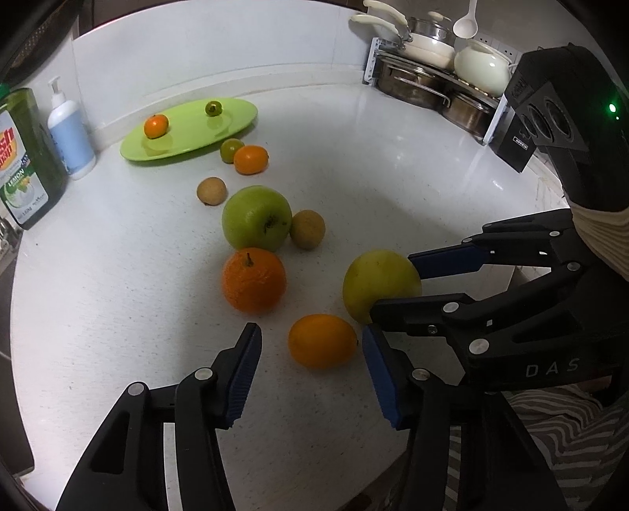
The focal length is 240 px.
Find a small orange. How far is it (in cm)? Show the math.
Location: (322, 341)
Endpoints: (322, 313), (322, 370)
Size in pixels = 370 - 313 = 57 px
Real size ≈ 3.1 cm
Distance = focal length · real size / size in pixels = 240 · 3.1 / 57 = 13.1 cm
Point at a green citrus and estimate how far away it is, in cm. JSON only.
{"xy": [231, 150], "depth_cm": 23.4}
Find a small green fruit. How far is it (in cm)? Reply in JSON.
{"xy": [213, 107], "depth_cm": 30.4}
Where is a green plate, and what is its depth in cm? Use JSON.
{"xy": [235, 114], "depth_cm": 31.5}
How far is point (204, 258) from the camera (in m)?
0.176
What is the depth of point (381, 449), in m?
0.111
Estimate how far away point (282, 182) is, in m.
0.234
